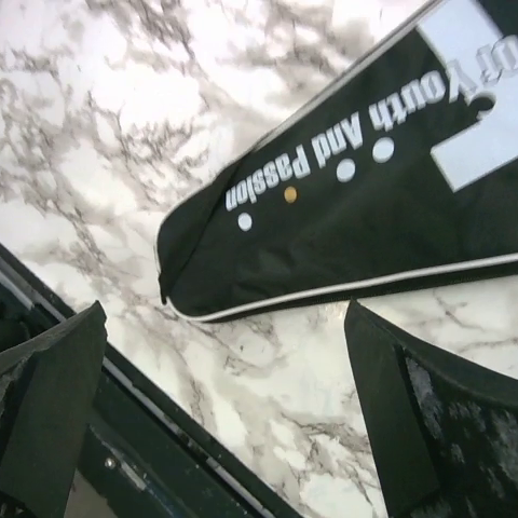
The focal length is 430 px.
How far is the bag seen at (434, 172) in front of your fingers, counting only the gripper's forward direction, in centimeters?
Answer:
9.9
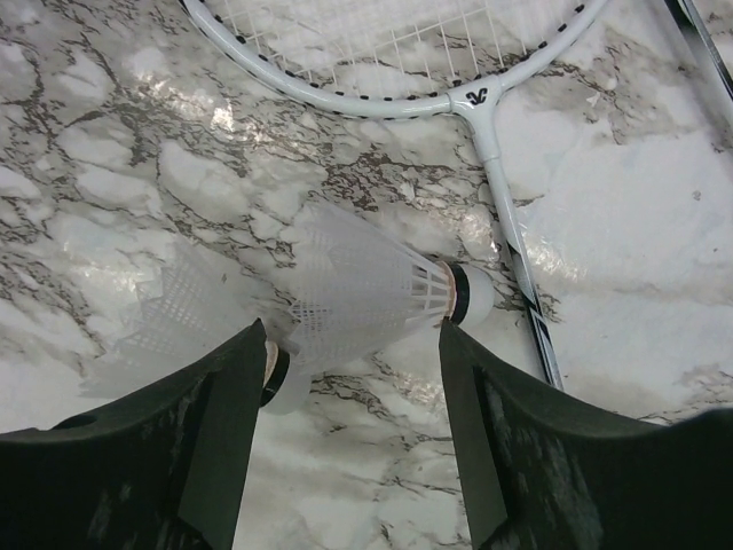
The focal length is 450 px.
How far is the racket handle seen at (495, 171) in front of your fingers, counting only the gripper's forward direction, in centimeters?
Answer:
6.9
